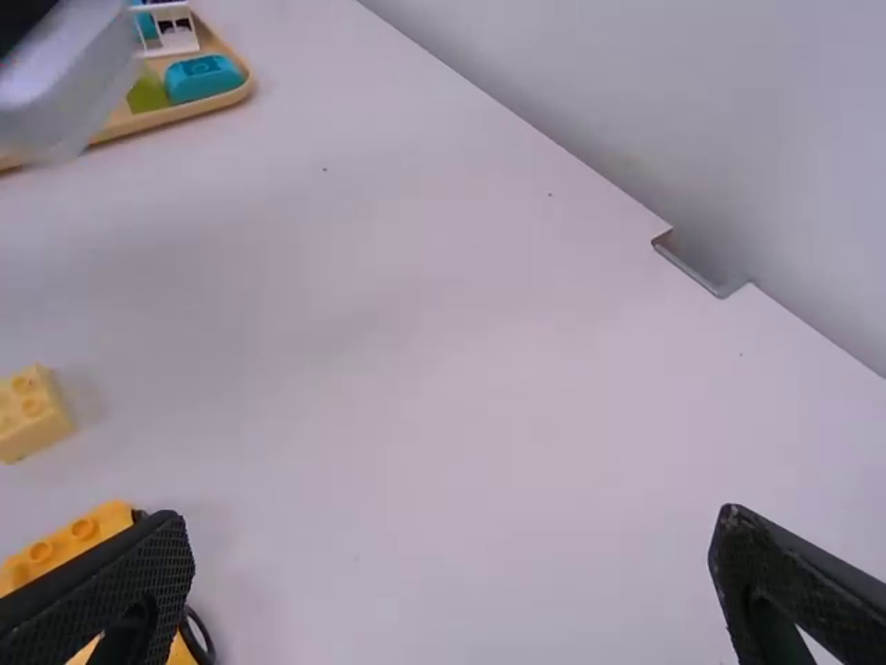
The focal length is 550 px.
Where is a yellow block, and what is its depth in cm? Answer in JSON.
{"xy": [35, 419], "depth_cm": 26.1}
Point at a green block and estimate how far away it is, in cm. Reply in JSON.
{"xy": [146, 96], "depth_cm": 44.7}
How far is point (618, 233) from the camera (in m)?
0.393
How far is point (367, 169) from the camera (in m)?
0.425
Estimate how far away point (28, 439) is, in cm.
26.4
